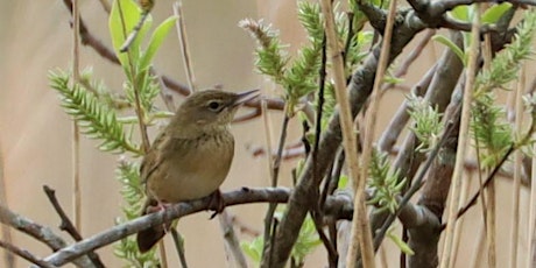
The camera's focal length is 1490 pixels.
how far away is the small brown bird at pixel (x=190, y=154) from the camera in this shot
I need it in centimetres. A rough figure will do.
93 centimetres
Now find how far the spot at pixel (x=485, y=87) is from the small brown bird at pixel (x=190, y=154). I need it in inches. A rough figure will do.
11 inches
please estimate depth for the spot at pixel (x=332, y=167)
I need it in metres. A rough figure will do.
0.72 metres
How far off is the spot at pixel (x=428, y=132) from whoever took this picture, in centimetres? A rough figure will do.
68 centimetres
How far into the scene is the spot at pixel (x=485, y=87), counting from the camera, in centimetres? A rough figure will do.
68 centimetres
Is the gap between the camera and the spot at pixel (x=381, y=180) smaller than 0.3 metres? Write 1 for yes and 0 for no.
0
